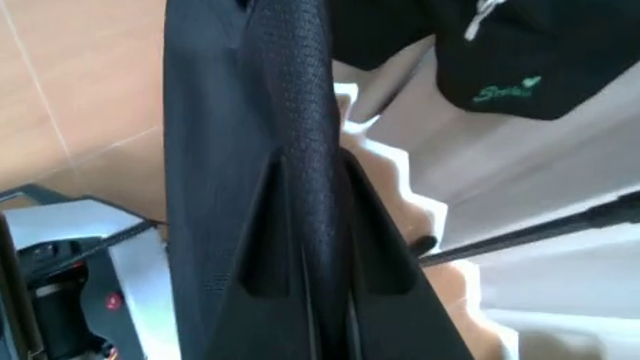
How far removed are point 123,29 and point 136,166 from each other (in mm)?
390

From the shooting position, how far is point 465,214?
3.823ft

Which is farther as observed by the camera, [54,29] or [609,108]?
[54,29]

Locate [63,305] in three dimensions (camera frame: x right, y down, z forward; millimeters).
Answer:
(-499, 246, 804)

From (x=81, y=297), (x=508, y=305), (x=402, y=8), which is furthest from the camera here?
(x=508, y=305)

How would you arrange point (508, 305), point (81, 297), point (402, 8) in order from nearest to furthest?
point (402, 8)
point (81, 297)
point (508, 305)

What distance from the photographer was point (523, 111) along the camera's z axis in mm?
722

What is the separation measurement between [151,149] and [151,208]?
15.3 centimetres

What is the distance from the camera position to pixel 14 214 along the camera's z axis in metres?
0.783

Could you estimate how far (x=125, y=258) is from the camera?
829mm

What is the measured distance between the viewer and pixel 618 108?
714 millimetres

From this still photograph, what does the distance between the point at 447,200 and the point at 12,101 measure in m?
1.160

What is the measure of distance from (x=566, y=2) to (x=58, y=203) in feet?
2.854

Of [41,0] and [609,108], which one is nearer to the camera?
[609,108]

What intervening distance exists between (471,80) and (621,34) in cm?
17.8

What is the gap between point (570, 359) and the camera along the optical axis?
3.438ft

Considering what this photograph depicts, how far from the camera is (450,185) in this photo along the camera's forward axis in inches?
47.55

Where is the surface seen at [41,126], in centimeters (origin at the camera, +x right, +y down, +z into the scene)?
(-69.4, -13.3, 102.2)

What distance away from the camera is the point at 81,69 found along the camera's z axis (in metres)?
1.082

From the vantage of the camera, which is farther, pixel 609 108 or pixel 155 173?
pixel 155 173

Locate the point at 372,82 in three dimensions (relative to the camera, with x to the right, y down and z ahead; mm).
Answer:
(123, -232, 1065)

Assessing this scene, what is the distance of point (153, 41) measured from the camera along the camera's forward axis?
1161 millimetres

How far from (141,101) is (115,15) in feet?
0.865
